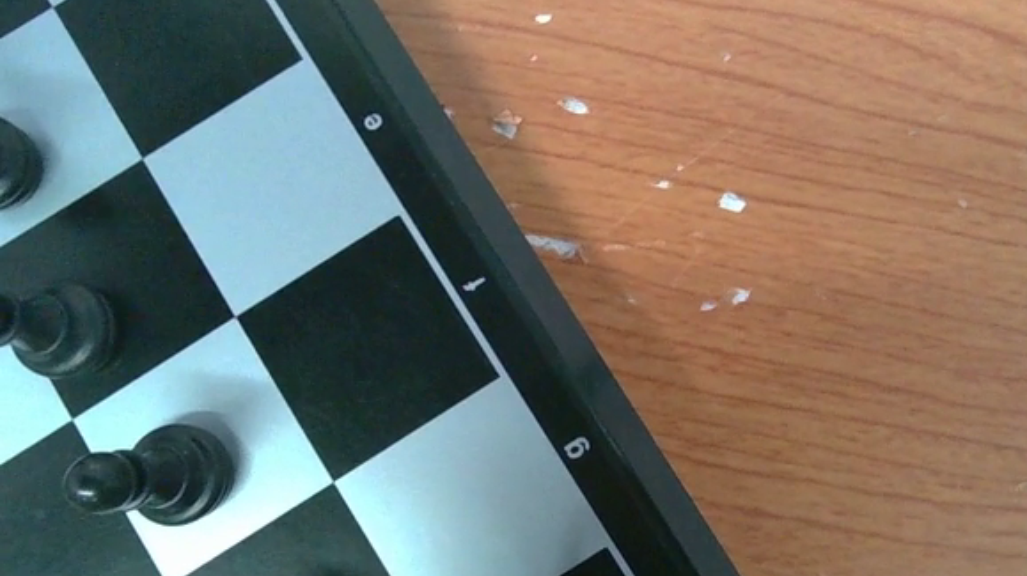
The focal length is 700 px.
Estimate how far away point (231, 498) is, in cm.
11.1
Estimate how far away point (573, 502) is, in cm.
11.0
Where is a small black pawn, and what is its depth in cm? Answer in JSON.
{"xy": [174, 477], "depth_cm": 10.1}
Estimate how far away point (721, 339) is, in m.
0.128
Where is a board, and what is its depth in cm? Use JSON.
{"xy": [332, 300], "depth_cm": 11.3}
